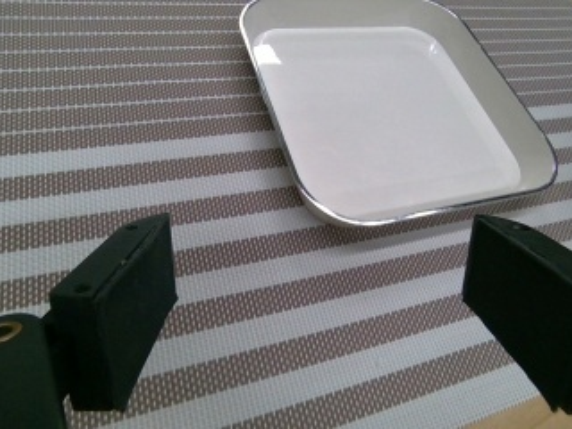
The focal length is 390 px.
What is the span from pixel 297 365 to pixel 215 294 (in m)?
0.042

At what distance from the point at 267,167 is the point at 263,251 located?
44mm

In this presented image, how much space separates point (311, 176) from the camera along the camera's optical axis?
0.630 ft

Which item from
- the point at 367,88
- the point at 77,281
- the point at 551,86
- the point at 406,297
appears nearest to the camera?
the point at 77,281

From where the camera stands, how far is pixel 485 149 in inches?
8.93

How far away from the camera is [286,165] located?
0.192 metres

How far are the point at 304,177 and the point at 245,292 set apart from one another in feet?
0.212

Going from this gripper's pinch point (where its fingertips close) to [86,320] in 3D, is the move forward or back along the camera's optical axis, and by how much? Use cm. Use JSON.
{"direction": "back", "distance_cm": 5.0}

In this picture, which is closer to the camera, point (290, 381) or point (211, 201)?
point (290, 381)

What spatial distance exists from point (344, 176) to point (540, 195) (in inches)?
4.66

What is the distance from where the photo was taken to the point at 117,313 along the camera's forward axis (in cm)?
6.9

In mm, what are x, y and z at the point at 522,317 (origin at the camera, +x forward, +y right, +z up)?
(76, 47, -20)

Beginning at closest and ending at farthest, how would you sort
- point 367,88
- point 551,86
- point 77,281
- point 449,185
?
point 77,281 < point 449,185 < point 367,88 < point 551,86

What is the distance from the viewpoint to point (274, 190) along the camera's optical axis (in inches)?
7.22

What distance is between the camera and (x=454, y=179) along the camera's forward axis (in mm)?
211

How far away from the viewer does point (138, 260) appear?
0.077 meters

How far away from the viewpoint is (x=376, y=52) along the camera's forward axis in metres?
0.247

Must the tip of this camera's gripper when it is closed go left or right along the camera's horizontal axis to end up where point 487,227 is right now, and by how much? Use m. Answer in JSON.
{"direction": "right", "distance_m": 0.035}

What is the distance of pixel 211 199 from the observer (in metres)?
0.175

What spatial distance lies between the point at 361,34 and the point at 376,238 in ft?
0.478

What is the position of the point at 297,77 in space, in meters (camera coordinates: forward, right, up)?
(0.222, 0.007, 0.078)

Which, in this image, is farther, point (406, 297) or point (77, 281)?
point (406, 297)

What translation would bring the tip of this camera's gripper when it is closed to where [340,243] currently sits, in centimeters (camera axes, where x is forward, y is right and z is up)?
(6.4, 1.5, -0.6)

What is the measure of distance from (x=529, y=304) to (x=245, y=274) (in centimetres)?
10.9

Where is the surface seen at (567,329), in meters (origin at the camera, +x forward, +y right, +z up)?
(0.066, 0.048, -0.020)

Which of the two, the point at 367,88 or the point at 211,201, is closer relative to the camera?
the point at 211,201

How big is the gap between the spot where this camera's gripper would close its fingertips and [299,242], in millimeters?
60
